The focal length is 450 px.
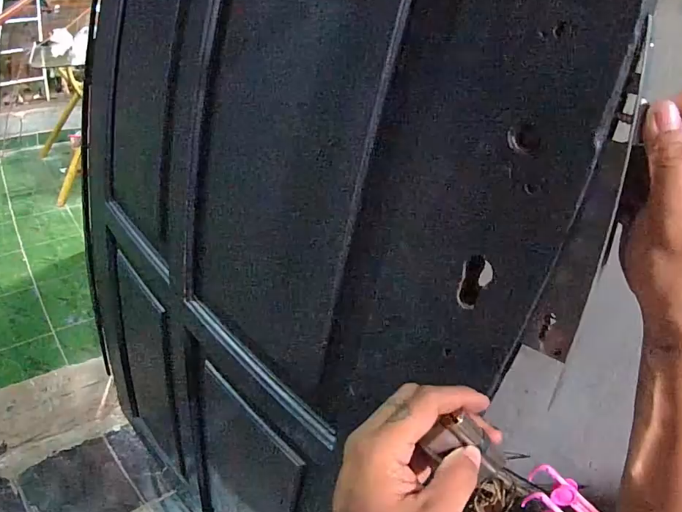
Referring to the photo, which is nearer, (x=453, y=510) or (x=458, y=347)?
(x=453, y=510)

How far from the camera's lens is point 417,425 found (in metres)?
0.225

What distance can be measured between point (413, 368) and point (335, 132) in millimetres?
184

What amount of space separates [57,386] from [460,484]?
1.316m

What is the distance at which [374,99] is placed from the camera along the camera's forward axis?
0.966ft

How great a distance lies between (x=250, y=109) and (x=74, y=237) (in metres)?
1.915

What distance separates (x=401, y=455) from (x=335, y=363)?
179 millimetres

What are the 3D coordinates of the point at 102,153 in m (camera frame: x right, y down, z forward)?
(-0.441, -0.184, 0.733)

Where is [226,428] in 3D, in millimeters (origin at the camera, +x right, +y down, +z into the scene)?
(-174, 254, 622)

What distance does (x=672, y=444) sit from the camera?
20.6 centimetres

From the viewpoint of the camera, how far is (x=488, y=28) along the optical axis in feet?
0.726

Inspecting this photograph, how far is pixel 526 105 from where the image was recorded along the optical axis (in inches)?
8.61

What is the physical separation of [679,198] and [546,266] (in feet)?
0.277

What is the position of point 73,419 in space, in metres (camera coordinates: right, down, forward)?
(-0.769, 0.456, 1.056)

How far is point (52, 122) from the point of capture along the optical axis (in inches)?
98.00

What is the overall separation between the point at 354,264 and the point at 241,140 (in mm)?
172

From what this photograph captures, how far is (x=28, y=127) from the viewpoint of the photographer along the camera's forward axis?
2450mm

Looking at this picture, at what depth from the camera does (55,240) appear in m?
1.813

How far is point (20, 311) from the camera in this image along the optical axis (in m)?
1.372
